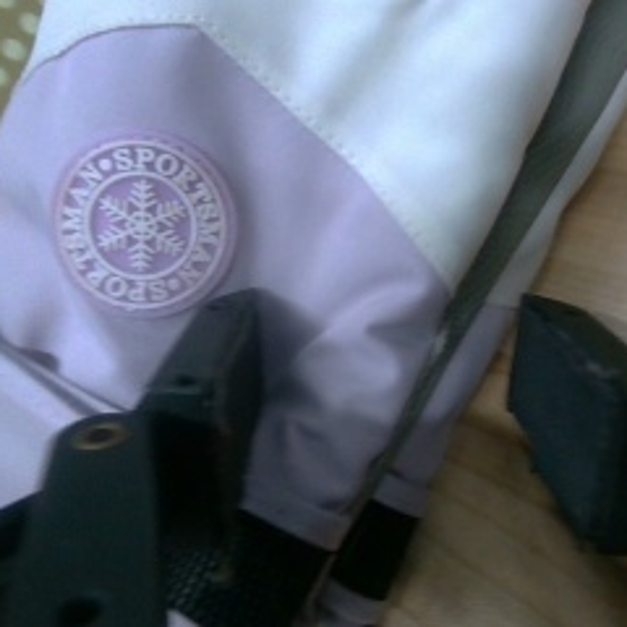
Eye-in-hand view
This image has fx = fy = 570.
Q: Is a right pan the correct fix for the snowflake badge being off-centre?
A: no
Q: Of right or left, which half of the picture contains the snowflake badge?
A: left
